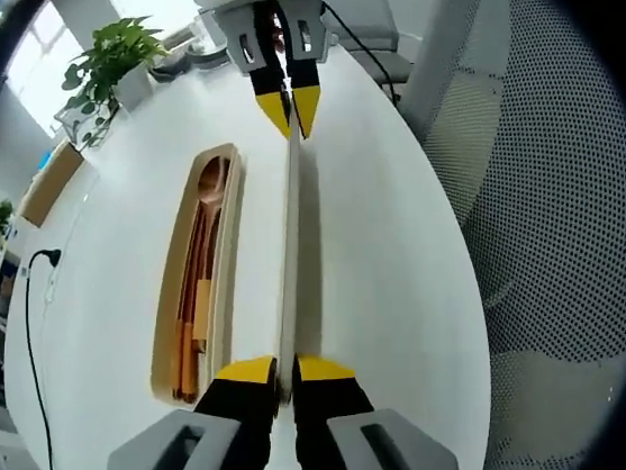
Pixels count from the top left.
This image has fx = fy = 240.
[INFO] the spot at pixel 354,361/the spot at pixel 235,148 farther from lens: the spot at pixel 235,148
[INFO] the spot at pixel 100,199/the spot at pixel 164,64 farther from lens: the spot at pixel 164,64
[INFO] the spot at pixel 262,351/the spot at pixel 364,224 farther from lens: the spot at pixel 364,224
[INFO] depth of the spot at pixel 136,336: 15.8cm
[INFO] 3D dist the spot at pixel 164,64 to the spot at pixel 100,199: 62.1cm
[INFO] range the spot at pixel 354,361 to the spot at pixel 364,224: 9.8cm
